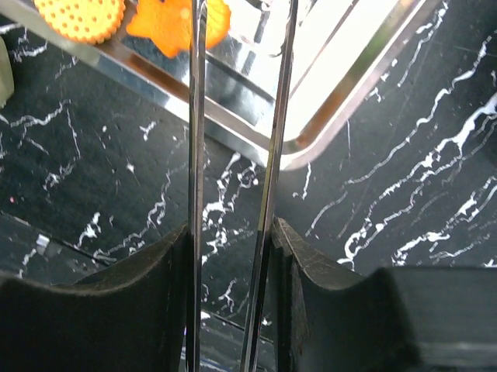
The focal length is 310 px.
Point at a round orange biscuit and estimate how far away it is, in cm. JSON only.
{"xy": [85, 21], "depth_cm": 17.4}
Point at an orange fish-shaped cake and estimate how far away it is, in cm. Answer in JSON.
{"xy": [163, 22], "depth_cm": 17.9}
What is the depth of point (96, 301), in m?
0.045
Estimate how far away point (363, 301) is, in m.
0.042
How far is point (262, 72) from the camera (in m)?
0.210
